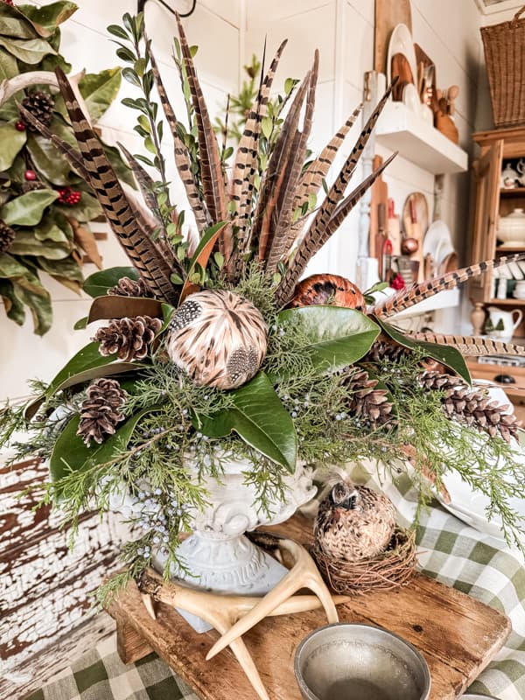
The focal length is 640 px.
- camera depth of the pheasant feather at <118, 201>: 60.3 cm.
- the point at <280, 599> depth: 72.2 cm.
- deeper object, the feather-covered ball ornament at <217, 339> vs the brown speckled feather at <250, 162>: The brown speckled feather.
